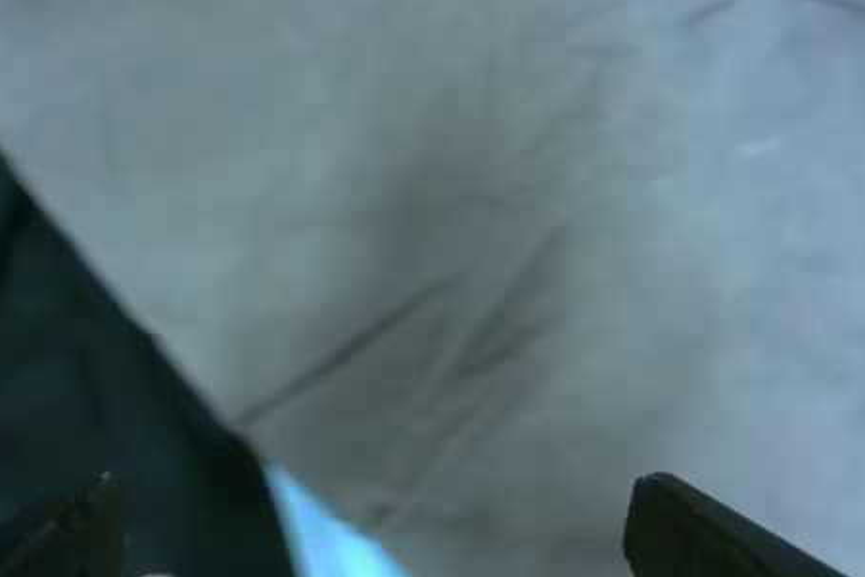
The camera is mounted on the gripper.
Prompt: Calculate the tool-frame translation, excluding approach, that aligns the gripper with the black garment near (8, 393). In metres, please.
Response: You'd move 0.116 metres to the left and 0.043 metres down.

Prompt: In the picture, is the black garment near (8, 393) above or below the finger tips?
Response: The black garment near (8, 393) appears above the finger tips in the picture.

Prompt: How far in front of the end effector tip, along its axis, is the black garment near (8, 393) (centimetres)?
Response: Something like 9.0 centimetres.

